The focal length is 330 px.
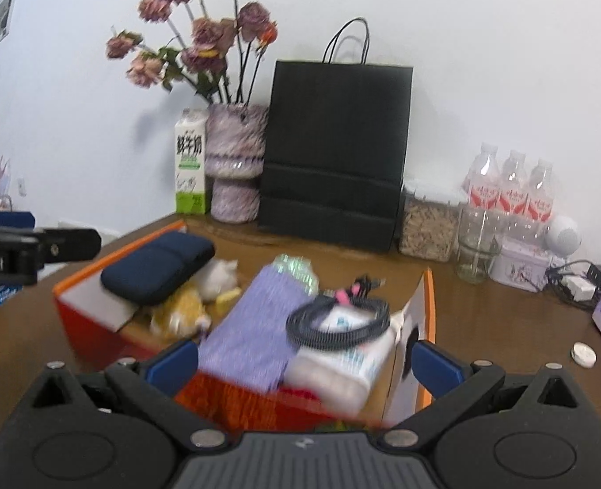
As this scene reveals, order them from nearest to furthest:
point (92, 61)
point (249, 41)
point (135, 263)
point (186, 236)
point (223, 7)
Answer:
point (135, 263) < point (186, 236) < point (249, 41) < point (223, 7) < point (92, 61)

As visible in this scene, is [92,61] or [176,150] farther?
[92,61]

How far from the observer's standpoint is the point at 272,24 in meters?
0.431

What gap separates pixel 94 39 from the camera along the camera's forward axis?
77.9 cm

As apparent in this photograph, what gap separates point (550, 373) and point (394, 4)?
0.705 metres

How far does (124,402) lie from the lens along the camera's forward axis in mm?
69

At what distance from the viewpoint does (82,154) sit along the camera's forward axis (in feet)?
3.110

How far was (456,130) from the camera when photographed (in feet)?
1.882

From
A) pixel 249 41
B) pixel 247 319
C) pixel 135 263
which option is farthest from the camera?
pixel 249 41

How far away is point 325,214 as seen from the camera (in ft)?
1.969

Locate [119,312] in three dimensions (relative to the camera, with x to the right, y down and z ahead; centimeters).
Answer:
(-20.4, 7.3, 32.3)

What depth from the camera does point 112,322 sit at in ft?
1.024

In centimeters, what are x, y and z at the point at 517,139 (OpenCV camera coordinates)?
(43.1, -21.7, 52.9)

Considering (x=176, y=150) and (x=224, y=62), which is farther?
(x=176, y=150)

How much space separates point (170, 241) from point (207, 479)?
0.329 meters

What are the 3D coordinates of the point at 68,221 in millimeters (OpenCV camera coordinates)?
(-938, -106, 1091)

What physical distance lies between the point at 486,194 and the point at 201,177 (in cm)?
58.8

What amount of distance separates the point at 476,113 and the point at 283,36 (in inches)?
17.20

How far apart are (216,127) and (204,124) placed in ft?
0.220

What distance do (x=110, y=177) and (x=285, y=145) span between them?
2.224ft

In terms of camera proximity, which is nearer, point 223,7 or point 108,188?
point 223,7

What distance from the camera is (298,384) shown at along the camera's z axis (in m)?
0.237

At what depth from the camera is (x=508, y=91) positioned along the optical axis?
0.505 metres
